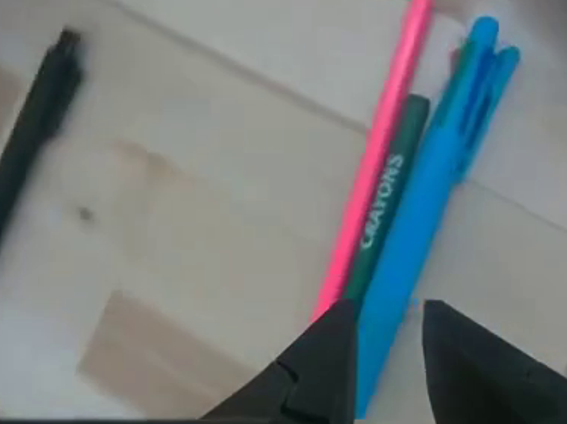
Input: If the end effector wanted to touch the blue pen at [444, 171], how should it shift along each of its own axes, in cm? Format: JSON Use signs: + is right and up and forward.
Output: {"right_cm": 2.1, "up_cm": 2.0, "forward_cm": 5.3}
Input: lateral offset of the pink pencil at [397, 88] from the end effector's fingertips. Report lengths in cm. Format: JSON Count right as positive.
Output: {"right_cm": 0.7}
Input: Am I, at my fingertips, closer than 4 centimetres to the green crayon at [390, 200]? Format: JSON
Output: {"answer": false}
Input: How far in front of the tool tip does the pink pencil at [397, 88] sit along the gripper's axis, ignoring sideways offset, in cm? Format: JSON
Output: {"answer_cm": 7.1}
